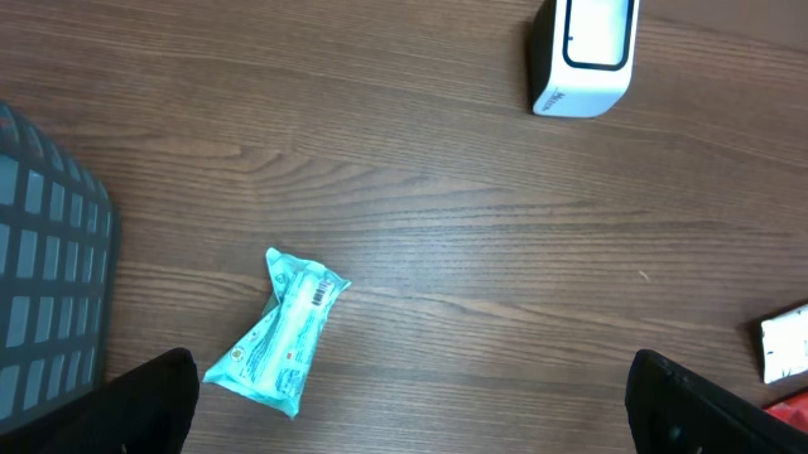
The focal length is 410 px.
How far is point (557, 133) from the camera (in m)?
0.46
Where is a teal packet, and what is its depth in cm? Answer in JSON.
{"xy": [261, 370], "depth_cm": 33.5}
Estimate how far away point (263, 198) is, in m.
0.39
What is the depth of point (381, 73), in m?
0.44
